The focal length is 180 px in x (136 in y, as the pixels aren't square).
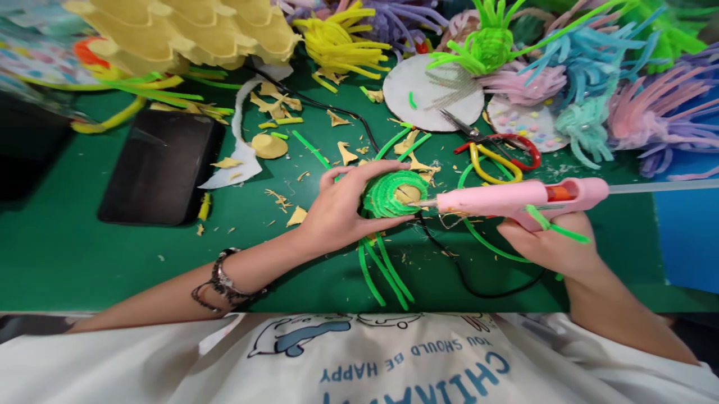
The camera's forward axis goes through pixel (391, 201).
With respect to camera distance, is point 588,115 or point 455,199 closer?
point 455,199

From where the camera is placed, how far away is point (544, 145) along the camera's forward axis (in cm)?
26.2

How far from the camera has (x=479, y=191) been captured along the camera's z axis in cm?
13.2

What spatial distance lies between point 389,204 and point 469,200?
0.06 meters

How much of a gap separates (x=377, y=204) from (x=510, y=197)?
9.7 cm

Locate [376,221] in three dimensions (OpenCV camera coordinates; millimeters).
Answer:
(-14, 25, 168)

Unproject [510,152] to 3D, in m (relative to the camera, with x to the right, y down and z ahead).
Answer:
(0.172, -0.093, 0.263)

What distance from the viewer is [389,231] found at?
219 mm

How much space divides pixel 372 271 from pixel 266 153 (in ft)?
0.71

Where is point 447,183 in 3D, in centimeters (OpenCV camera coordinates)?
(7.3, -3.1, 24.0)

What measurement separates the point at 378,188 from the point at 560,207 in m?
0.13

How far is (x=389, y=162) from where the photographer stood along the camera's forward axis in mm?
144

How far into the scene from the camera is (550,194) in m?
0.13

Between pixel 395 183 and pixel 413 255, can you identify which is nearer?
pixel 395 183

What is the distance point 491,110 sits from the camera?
26.1cm

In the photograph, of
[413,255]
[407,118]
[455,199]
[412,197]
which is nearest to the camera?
[455,199]

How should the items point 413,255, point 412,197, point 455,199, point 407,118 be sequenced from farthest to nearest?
point 407,118 > point 413,255 > point 412,197 > point 455,199

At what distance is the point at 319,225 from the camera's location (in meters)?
0.15

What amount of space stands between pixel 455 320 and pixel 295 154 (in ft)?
0.96

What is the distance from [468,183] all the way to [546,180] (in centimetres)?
12.0

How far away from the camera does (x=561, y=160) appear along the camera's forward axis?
0.27m

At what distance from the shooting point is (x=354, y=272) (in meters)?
0.20
